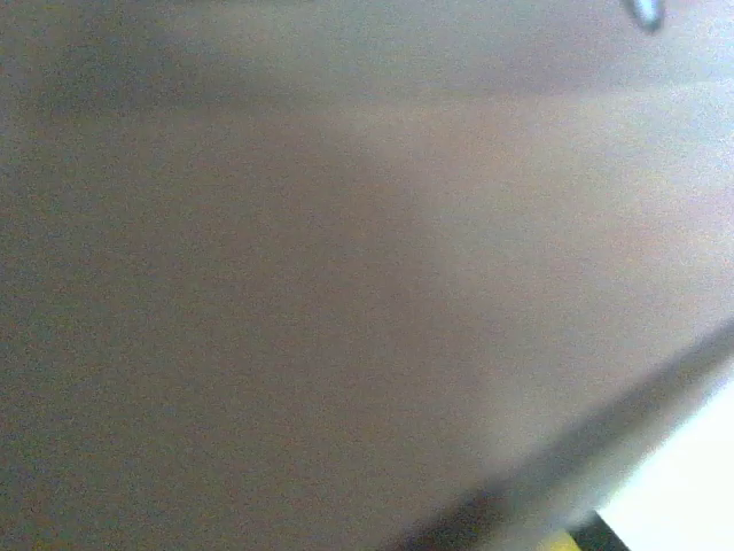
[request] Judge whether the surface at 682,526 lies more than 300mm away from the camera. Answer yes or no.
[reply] no
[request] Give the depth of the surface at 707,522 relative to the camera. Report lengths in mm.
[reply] 162mm
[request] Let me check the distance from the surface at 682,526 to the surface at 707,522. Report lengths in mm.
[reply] 16mm
